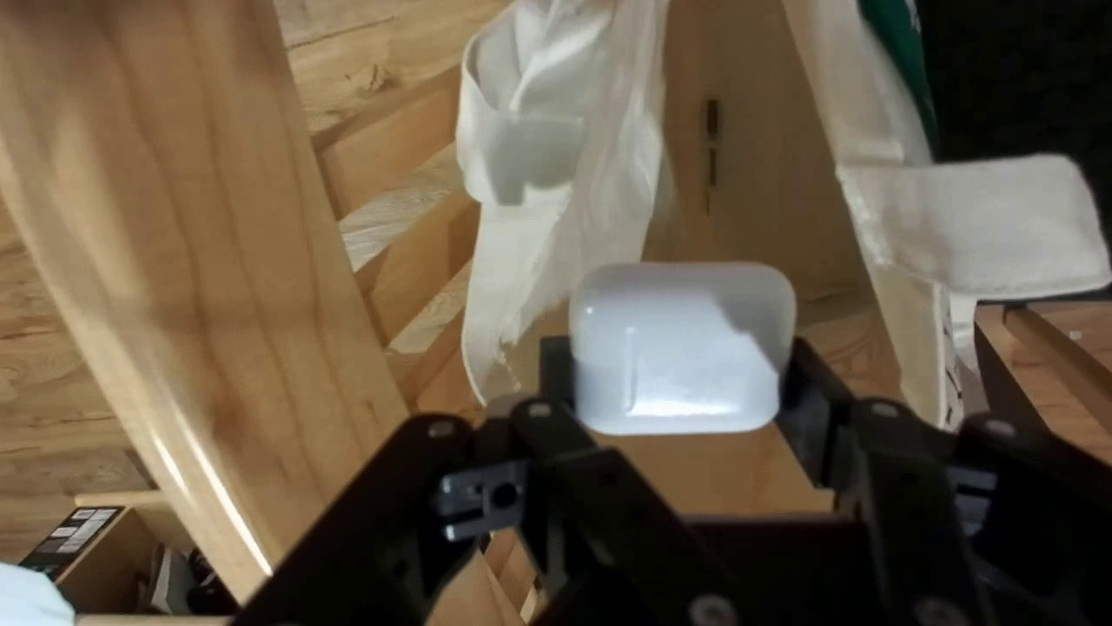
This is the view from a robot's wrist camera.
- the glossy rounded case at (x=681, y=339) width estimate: 5.4 cm
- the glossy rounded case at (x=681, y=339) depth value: 15.0 cm
